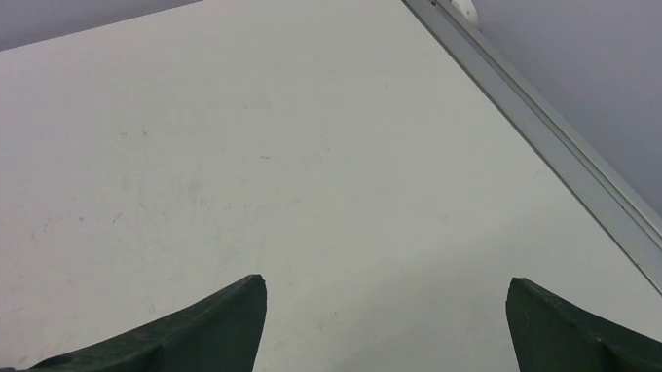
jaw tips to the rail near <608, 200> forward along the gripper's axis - 0.126 metres
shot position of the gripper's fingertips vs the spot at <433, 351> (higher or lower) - Higher
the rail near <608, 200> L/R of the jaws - Right
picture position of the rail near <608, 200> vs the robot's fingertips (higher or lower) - Higher
